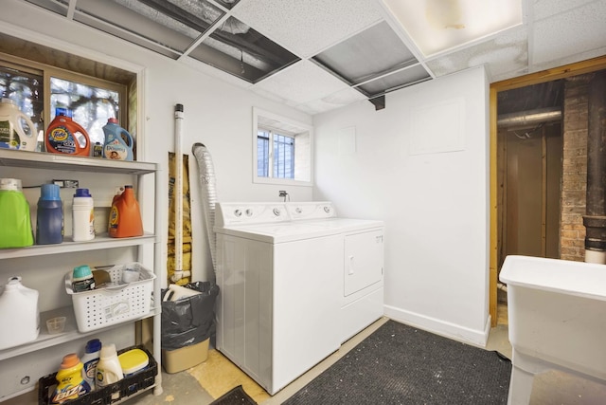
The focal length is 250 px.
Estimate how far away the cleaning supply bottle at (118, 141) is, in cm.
146.0
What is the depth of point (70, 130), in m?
1.293
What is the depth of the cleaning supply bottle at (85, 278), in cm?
129.3
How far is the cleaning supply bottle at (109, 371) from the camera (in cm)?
131.9
